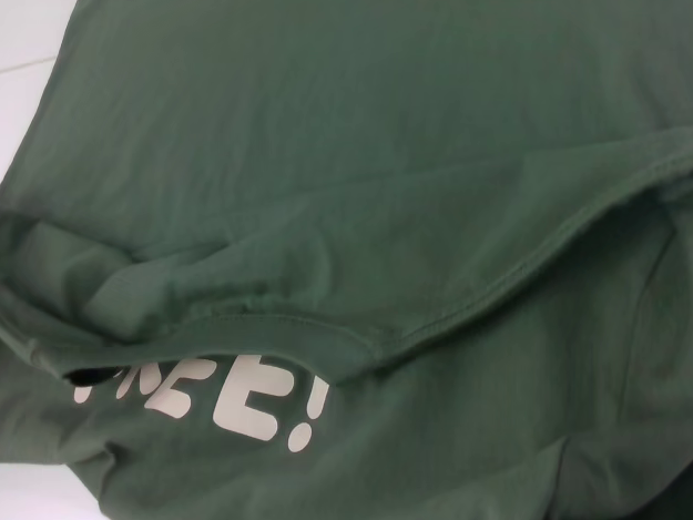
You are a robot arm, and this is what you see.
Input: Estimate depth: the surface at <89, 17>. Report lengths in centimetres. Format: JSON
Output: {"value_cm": 55.8}
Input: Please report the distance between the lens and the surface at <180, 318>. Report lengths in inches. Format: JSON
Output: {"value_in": 14.0}
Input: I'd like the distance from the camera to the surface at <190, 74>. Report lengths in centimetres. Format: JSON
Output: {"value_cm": 44.1}
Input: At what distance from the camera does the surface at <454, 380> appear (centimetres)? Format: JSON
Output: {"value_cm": 26.4}
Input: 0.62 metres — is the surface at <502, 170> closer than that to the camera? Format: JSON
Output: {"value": true}
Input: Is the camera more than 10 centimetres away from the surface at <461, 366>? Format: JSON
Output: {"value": true}
